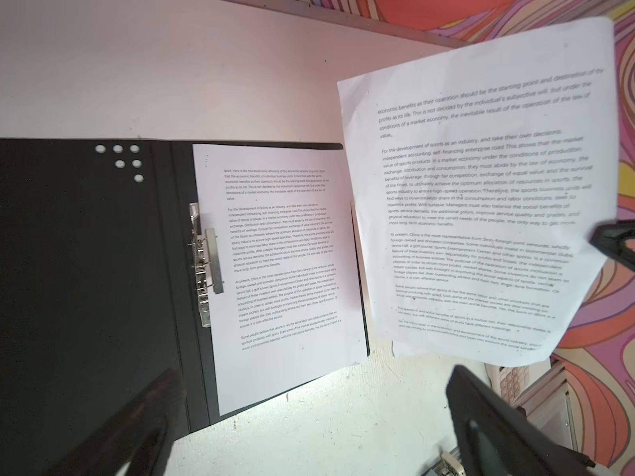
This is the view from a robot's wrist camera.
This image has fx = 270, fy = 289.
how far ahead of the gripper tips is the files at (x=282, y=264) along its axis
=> around 238 mm
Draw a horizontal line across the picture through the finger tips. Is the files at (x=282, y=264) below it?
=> no
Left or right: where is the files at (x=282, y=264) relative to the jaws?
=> left
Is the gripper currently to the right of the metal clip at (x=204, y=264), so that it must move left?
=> yes
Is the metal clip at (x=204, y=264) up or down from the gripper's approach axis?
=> down
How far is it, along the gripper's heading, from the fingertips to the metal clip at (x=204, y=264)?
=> around 198 mm
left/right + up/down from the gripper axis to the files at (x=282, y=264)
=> 34 mm left, 104 mm down
